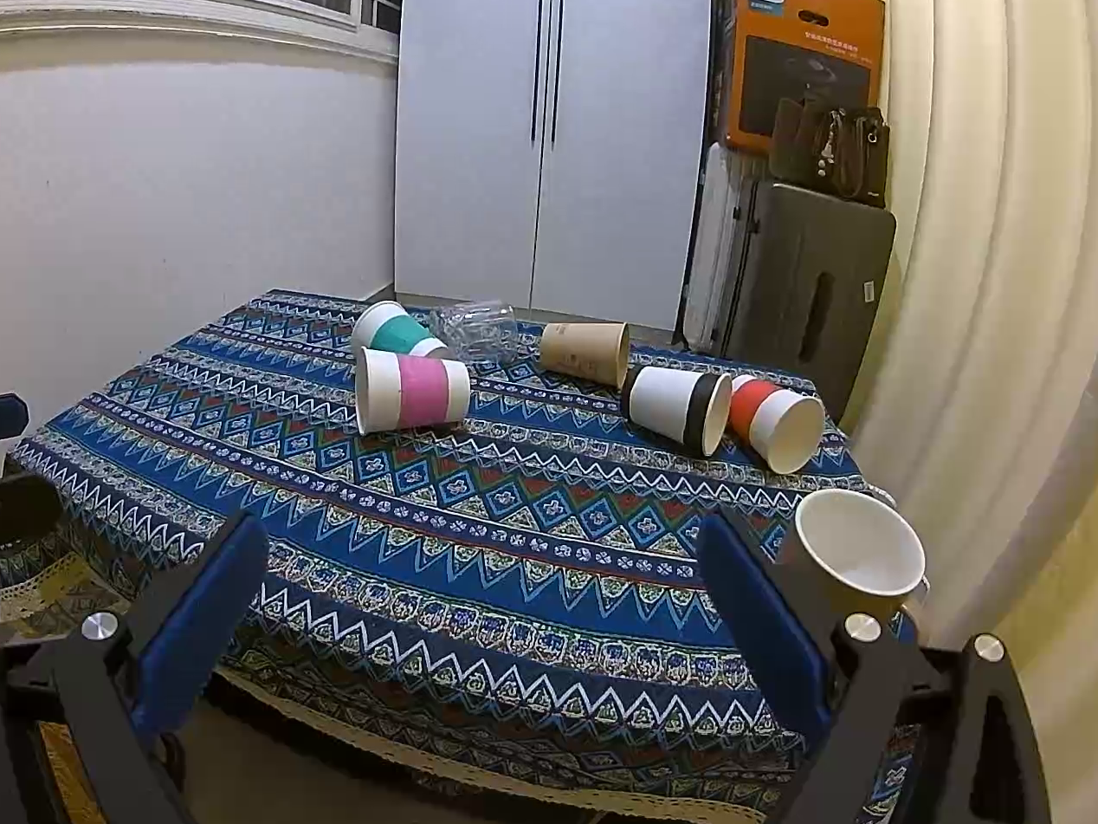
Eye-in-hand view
In a mirror-image copy of the picture, is the pink-banded paper cup @ (399,391) farther left than the brown cup @ (592,352)?
no
A list sorted from nearest to farthest from the camera puts the pink-banded paper cup @ (399,391) before the tan mug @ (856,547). Is that order wrong or correct?
wrong
If I exchange the positions of the pink-banded paper cup @ (399,391) and the brown cup @ (592,352), which way does the brown cup @ (592,352) travel in this photo, left or right?
left
Using top-left origin pixel coordinates, which of the brown cup @ (592,352) or the tan mug has the maximum vertical coordinate?
the tan mug
